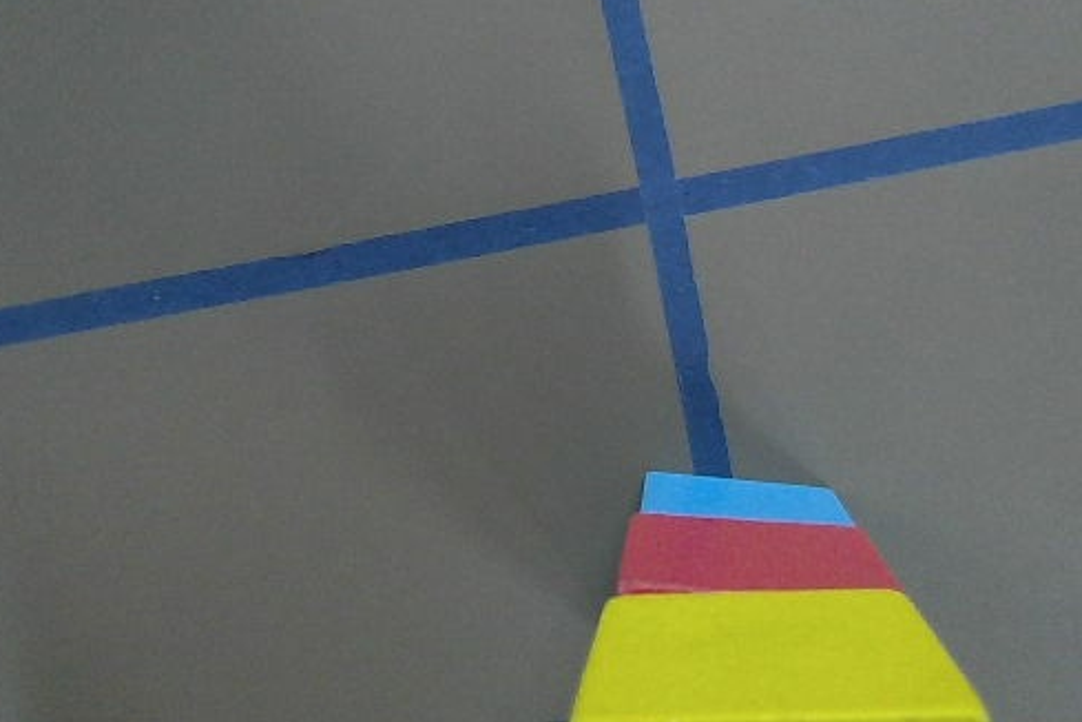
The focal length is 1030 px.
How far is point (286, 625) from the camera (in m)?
0.270
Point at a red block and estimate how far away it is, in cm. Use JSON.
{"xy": [675, 554], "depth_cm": 20.1}
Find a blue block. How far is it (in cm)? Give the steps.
Location: (671, 494)
Edge pixels: (645, 491), (844, 509)
Apparent span = √((844 - 645)² + (509 - 491)²) = 200 px
True span ≈ 4.9 cm
Depth = focal length × true span / apparent span = 1030 × 4.9 / 200 = 25.2 cm
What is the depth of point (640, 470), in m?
0.272
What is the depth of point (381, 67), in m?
0.275
